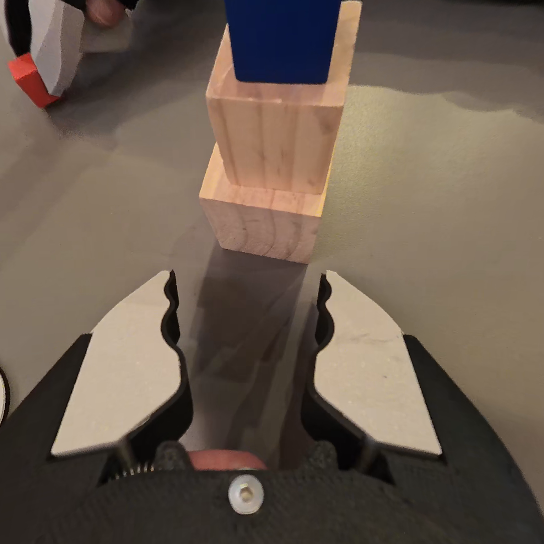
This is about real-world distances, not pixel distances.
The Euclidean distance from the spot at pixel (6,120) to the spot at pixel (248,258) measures 21.1 centimetres.
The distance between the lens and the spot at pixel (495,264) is 15.9 centimetres.
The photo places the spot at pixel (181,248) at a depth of 16.6 centimetres.
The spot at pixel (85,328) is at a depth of 15.0 centimetres.
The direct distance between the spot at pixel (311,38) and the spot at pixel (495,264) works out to 14.5 centimetres.
